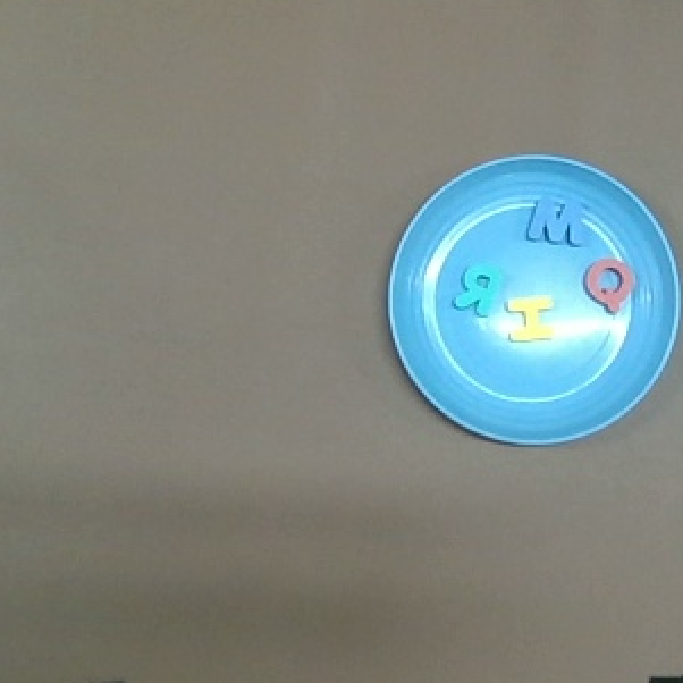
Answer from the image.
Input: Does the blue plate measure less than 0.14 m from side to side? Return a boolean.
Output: False
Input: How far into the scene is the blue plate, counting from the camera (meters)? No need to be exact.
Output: 0.60 m
